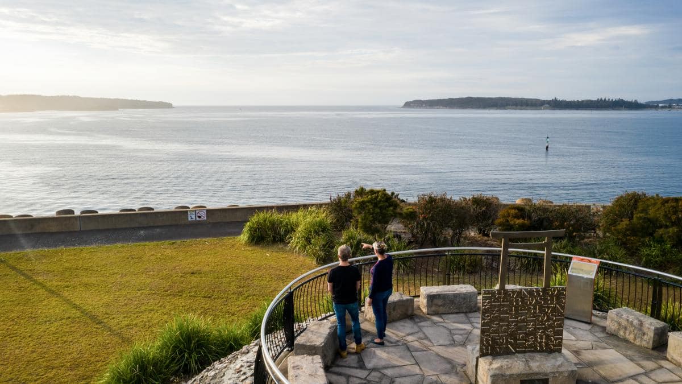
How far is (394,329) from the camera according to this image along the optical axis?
8141 mm

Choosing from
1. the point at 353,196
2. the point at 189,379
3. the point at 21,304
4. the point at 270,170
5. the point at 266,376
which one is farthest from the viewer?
the point at 270,170

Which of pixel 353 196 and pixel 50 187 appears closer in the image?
pixel 353 196

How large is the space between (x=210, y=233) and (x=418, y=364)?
1372 cm

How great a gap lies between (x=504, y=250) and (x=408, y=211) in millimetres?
10236

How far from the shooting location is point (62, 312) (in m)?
11.1

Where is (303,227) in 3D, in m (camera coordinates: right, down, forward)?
(-1.23, 1.18, 16.47)

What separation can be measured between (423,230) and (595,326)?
9.16 m

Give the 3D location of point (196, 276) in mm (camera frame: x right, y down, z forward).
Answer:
(-3976, 2312, 13727)

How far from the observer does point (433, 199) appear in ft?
56.3

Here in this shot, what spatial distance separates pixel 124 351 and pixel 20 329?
2621mm

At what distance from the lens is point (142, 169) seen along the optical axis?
6281 cm

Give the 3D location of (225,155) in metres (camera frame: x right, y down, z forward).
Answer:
(-18.01, -5.75, 77.75)

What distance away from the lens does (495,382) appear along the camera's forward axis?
19.8 feet

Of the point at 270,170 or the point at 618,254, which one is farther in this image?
the point at 270,170

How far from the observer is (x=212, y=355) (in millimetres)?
8906

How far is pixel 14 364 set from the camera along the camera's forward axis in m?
8.88

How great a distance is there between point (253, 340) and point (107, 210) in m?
36.2

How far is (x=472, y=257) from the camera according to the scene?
1445 cm

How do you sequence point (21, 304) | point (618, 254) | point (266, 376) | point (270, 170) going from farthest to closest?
point (270, 170)
point (618, 254)
point (21, 304)
point (266, 376)

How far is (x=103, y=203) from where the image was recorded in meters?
44.0

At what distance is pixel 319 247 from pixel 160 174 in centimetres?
4790

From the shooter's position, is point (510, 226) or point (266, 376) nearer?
point (266, 376)
